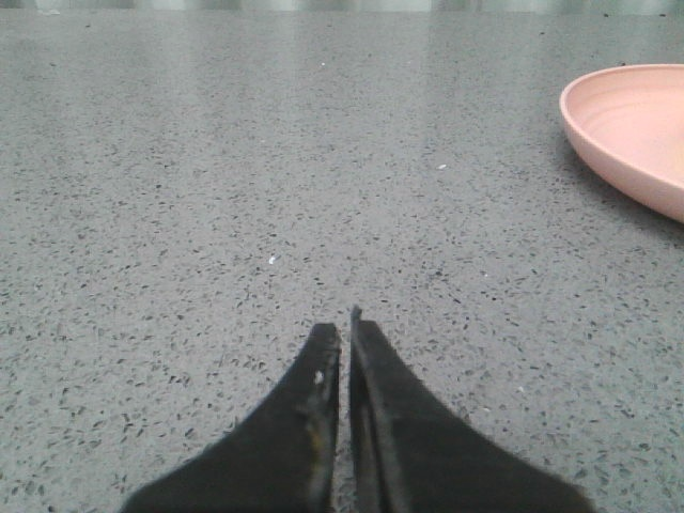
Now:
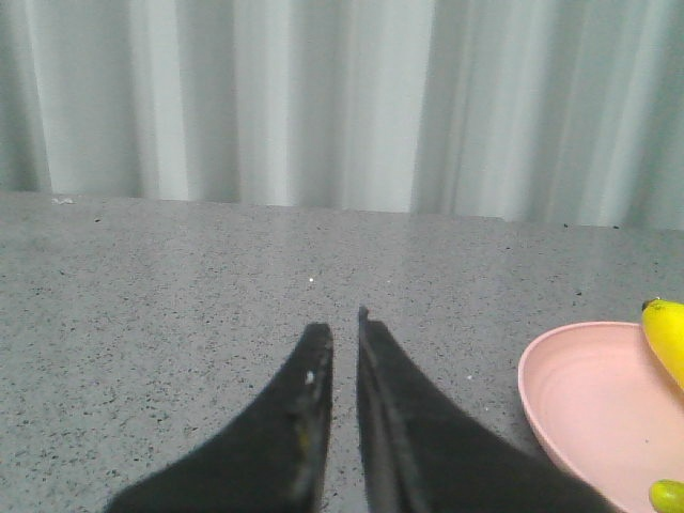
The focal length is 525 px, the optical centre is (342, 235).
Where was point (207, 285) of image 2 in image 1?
[211, 70]
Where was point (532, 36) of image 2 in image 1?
out of view
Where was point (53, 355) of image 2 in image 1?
[50, 122]
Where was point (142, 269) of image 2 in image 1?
[139, 60]
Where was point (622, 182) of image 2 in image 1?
out of view
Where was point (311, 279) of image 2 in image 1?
[324, 64]
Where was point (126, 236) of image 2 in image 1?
[119, 36]
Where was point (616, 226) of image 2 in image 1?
[662, 13]
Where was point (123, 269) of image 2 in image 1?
[118, 60]
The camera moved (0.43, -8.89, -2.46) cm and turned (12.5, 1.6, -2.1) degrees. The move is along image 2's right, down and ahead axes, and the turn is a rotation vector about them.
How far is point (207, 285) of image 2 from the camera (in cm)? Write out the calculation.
Match in image 1: (211, 70)
Lens distortion: small
With the camera's turn undone = (211, 70) rotated by (-12.5, -1.6, 2.1) degrees = (205, 184)
Disparity in y = 184 - 285 = -101 px
Pixels from centre = 184 - 235 = -51 px
Depth = (focal length * move down - pixels from centre * move ahead) / disparity = (525 * (-8.89) - (-51) * (-2.46)) / (-101) = (-4667.25 - 125.46) / (-101) = -4792.71 / (-101) = 47.5 cm
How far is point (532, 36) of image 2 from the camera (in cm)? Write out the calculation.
Match in image 1: out of view, so can't triangulate
Estimated depth ~ 61.6 cm
